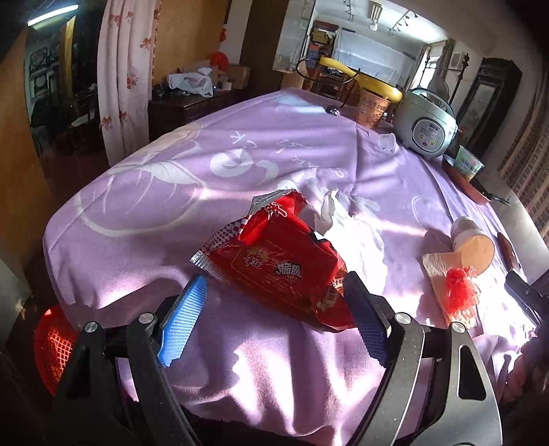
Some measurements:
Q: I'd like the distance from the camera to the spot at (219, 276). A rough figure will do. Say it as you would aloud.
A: five inches
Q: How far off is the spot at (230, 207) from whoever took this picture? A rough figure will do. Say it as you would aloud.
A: eight inches
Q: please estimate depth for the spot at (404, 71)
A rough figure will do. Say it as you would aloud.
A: one hundred twenty-seven inches
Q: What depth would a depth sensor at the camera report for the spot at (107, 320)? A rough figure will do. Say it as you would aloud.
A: four inches
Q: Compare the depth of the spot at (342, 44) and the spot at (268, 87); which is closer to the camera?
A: the spot at (268, 87)
